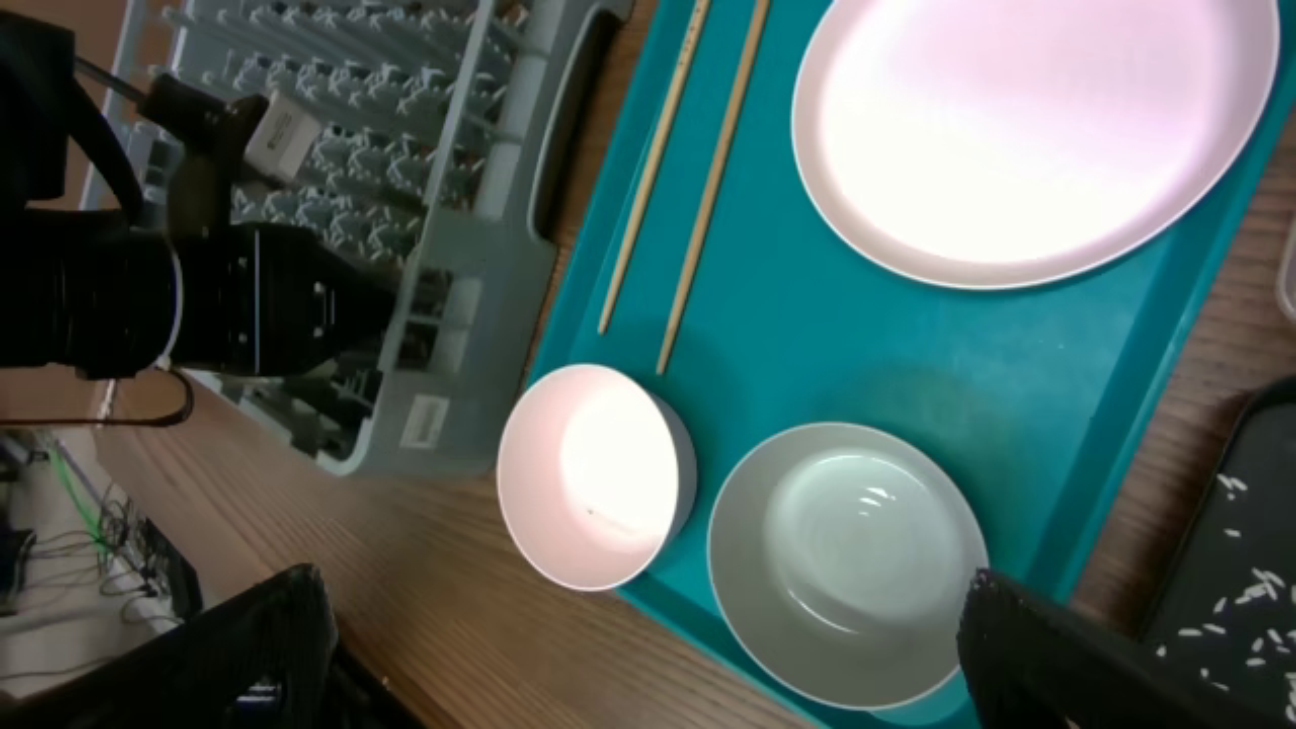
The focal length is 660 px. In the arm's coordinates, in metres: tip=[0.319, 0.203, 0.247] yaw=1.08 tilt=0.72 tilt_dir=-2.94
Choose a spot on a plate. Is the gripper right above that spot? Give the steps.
Plate: pixel (1019, 128)
Where the gripper would land: (902, 486)
Error right in the picture ≈ 0.055 m
Error up in the picture ≈ 0.166 m
Picture right, in the arm's axes = (cos(yaw), sin(yaw)) = (cos(1.08), sin(1.08)) = (0.471, 0.882)
Picture up, in the arm's axes = (-sin(yaw), cos(yaw)) = (-0.882, 0.471)
Move = error right × picture right + error up × picture up = 0.055 × (0.471, 0.882) + 0.166 × (-0.882, 0.471) = (-0.121, 0.127) m
Goal = tip + move = (0.319, 0.203) + (-0.121, 0.127) = (0.198, 0.330) m
Distance to move = √((-0.121)² + 0.127²) = 0.175 m
Lined up (within 0.02 m)? 0.175 ≥ 0.02, so no
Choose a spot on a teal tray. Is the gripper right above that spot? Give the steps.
Teal tray: pixel (1015, 377)
Where the gripper would land: (902, 486)
Error right in the picture ≈ 0.048 m
Error up in the picture ≈ 0.050 m
Picture right, in the arm's axes = (cos(yaw), sin(yaw)) = (cos(1.08), sin(1.08)) = (0.471, 0.882)
Picture up, in the arm's axes = (-sin(yaw), cos(yaw)) = (-0.882, 0.471)
Move = error right × picture right + error up × picture up = 0.048 × (0.471, 0.882) + 0.050 × (-0.882, 0.471) = (-0.021, 0.066) m
Goal = tip + move = (0.319, 0.203) + (-0.021, 0.066) = (0.298, 0.269) m
Distance to move = √((-0.021)² + 0.066²) = 0.069 m
Lined up (within 0.02 m)? 0.069 ≥ 0.02, so no
